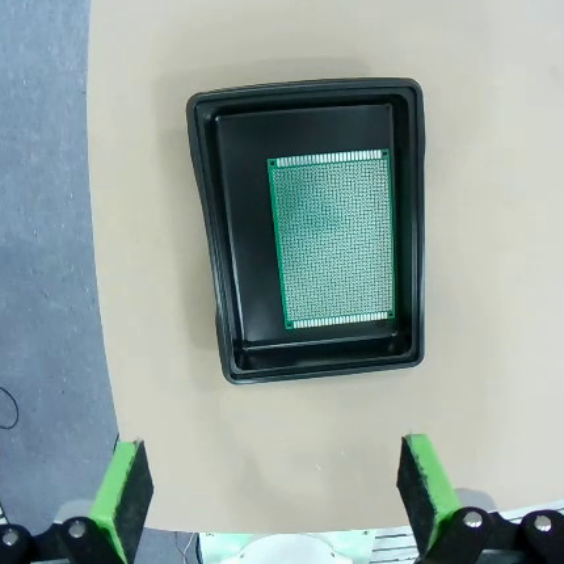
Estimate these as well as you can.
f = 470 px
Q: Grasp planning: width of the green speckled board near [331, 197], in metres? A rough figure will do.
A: ~0.08 m.
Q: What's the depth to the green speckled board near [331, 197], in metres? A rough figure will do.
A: ~0.30 m.
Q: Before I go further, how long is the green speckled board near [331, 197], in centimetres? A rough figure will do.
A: ~12 cm.
